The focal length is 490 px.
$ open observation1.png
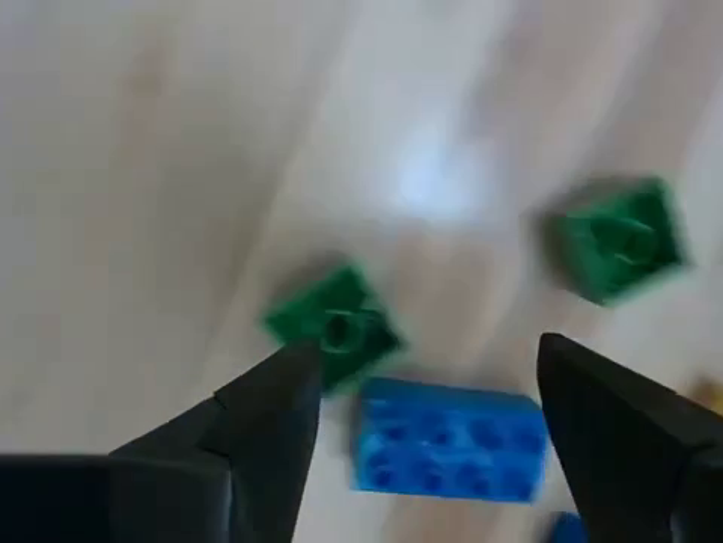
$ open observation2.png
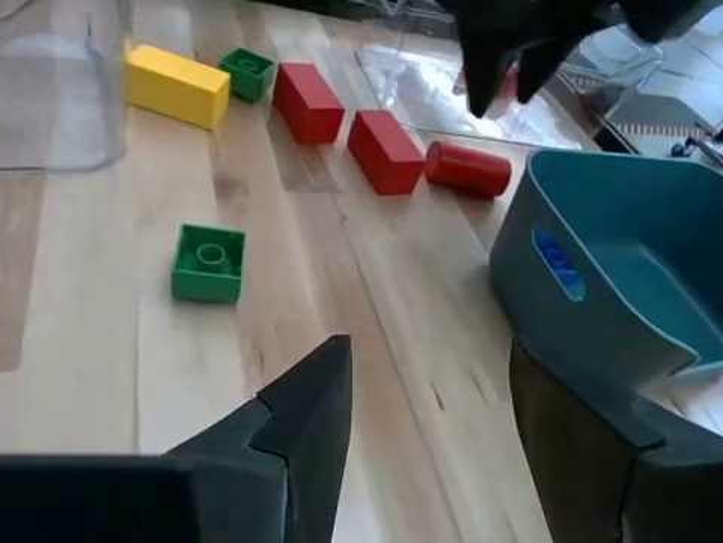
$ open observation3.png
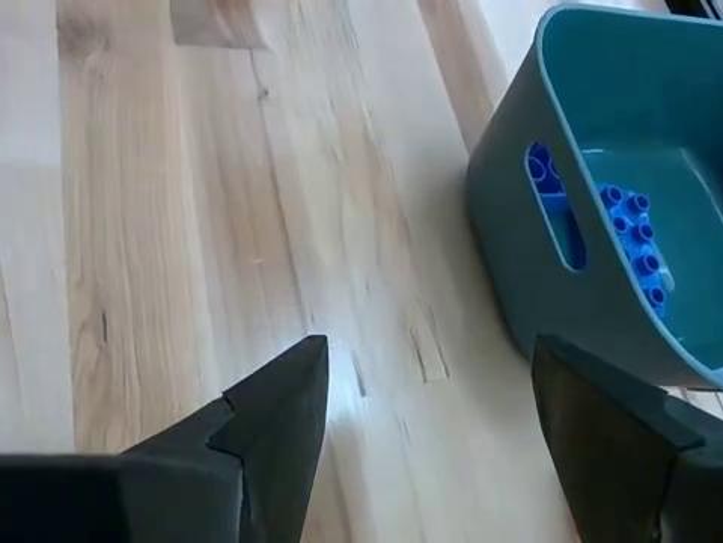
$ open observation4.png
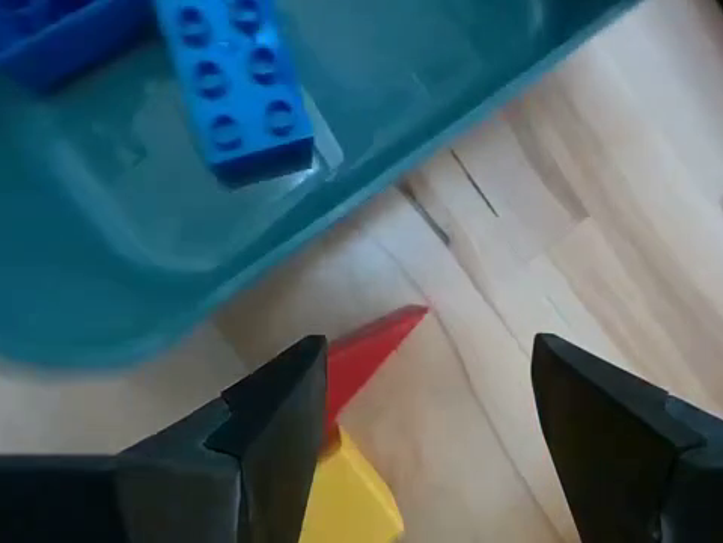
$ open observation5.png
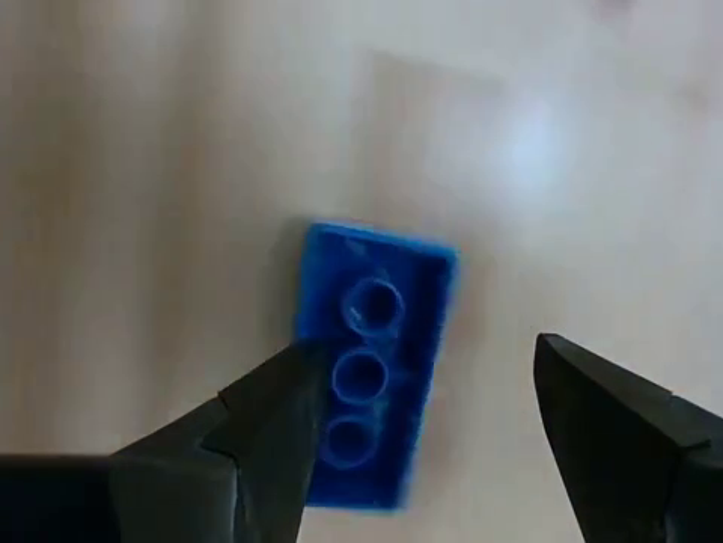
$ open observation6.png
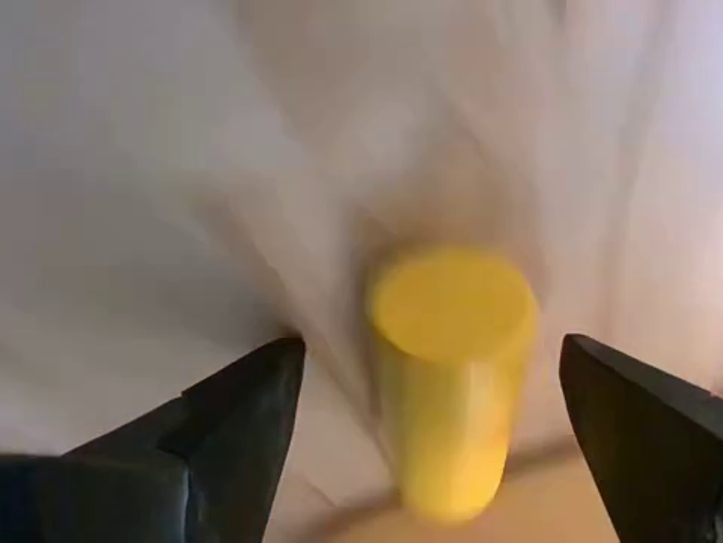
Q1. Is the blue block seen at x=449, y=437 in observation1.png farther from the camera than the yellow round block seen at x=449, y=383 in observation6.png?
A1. Yes

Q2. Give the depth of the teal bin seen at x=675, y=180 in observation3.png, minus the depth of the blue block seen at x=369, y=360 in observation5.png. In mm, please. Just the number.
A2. 189

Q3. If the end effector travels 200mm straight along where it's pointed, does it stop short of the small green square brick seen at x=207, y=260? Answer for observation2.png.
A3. No

